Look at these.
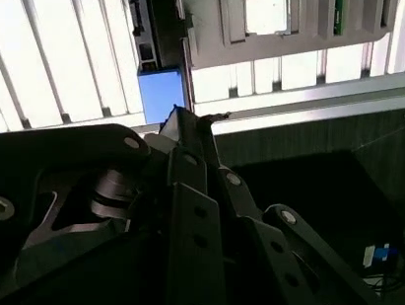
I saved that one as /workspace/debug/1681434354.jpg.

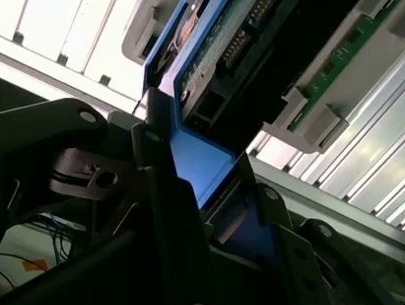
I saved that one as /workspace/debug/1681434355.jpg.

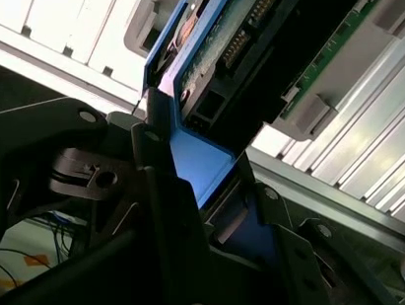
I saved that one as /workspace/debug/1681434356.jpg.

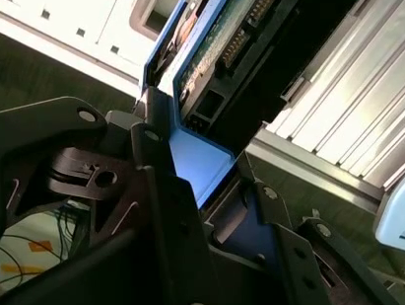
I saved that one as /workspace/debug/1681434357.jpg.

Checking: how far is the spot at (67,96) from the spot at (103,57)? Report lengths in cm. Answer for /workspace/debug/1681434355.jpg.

4.9 centimetres

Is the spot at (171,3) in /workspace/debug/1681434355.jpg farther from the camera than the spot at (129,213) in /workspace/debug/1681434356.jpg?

yes

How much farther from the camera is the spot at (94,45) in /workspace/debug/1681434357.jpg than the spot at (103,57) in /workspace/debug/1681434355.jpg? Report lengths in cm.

9.0 centimetres

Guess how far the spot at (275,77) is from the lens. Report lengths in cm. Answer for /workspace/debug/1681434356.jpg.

12.7 centimetres

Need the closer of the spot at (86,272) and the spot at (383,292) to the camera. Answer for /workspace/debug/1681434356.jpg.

the spot at (86,272)

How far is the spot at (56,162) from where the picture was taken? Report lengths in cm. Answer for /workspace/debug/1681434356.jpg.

10.0 centimetres

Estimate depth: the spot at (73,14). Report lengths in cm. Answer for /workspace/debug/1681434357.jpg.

39.9 centimetres

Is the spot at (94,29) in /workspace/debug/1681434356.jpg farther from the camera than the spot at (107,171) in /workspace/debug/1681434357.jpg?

yes

